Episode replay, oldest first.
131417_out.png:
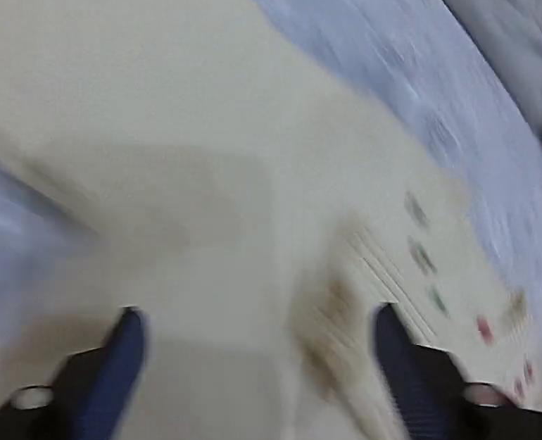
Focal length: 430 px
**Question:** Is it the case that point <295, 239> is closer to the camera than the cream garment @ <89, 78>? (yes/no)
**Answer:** no

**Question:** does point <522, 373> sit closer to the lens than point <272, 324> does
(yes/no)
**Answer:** no

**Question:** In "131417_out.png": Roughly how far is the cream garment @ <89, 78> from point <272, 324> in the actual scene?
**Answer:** approximately 12.9 cm

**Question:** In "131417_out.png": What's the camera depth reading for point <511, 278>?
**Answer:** approximately 41.0 cm

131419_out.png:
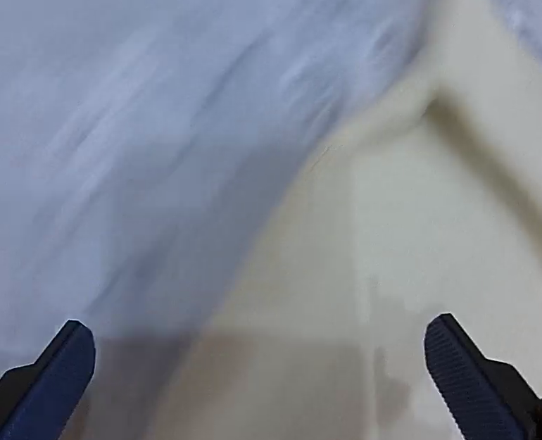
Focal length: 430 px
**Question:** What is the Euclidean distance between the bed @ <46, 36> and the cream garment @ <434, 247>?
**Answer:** approximately 21.4 cm

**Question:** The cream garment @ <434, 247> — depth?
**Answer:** approximately 21.9 cm

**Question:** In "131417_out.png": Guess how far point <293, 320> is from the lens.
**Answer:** approximately 19.3 cm

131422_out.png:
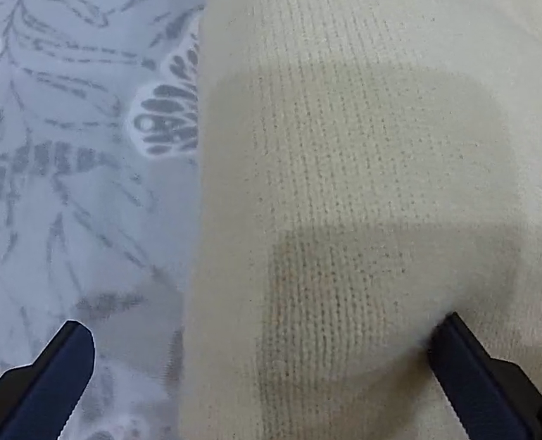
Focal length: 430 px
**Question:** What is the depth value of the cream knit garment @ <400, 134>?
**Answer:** approximately 10.7 cm

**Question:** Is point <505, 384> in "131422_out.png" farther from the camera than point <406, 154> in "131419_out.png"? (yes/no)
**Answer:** no

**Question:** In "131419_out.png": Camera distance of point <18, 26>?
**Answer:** approximately 14.9 cm

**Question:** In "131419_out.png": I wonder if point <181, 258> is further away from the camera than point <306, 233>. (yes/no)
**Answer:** no

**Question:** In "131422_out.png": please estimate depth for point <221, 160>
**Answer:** approximately 11.6 cm

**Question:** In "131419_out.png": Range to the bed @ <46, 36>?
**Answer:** approximately 15.4 cm

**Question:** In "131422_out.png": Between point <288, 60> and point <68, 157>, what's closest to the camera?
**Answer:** point <288, 60>

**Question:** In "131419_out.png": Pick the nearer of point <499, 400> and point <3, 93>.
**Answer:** point <499, 400>

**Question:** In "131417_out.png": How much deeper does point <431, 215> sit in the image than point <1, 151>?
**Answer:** approximately 19.1 cm

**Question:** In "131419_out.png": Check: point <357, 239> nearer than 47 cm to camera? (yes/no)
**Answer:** yes

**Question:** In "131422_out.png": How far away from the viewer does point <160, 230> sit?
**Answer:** approximately 17.2 cm

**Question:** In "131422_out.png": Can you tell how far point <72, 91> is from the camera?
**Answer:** approximately 18.9 cm

